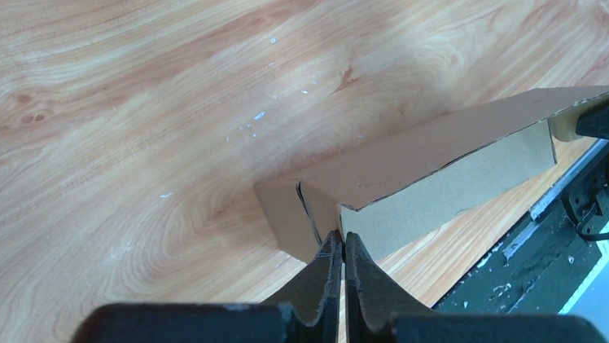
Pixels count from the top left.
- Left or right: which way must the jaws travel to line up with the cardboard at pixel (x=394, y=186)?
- Right.
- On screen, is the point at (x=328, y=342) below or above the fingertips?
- Below.
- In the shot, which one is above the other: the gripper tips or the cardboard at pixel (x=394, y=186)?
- The cardboard at pixel (x=394, y=186).
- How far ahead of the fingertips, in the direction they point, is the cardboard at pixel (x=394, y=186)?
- Approximately 0.019m.
